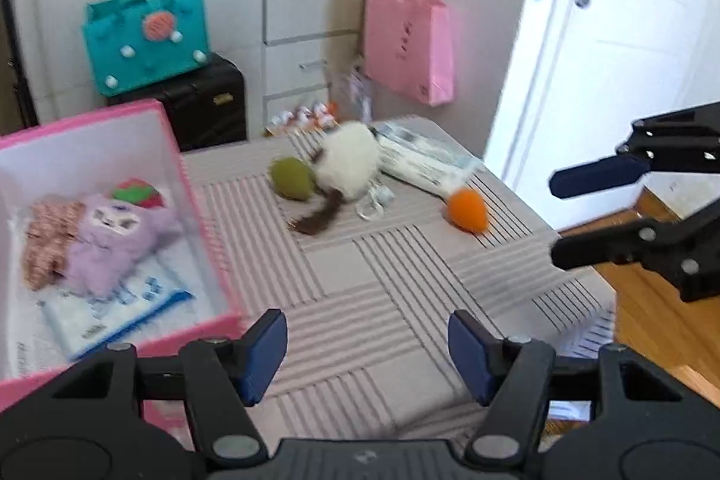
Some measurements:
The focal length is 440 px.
Q: left or right: which way does the pink box @ x=76, y=126 go to reach the white plush @ x=349, y=165?
A: left B: right
A: B
Q: From the camera's view, does the pink bag @ x=408, y=46 sit to the right or to the left of the pink box @ x=76, y=126?
A: left B: right
A: B
Q: When the teal bag @ x=147, y=28 is moved to the white plush @ x=349, y=165, is the motion up or down in the image?
A: down B: up
A: A
